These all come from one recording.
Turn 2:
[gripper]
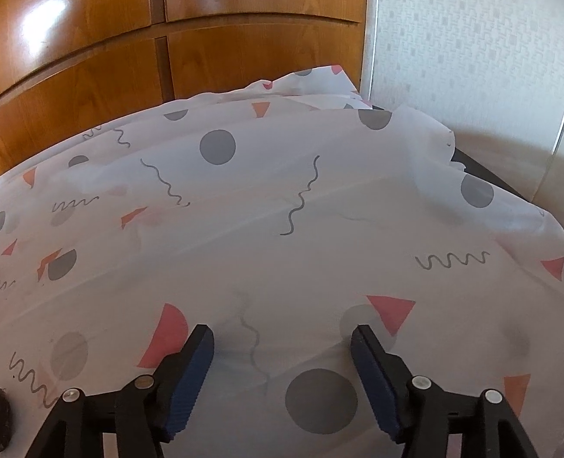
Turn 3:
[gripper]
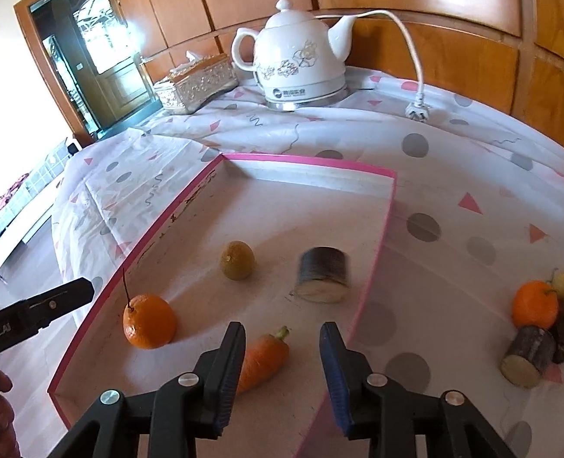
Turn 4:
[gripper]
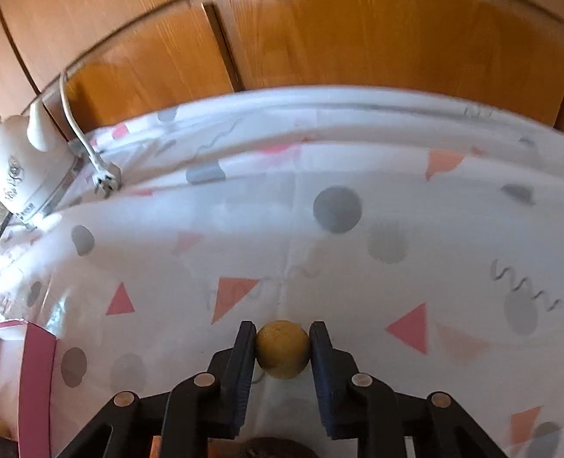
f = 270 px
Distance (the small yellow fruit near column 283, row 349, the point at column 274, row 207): 9.7 cm.
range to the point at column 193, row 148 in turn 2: 21.4 cm.
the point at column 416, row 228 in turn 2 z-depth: 17.4 cm.
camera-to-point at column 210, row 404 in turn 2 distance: 9.2 cm.
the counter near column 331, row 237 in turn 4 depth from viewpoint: 16.0 cm.
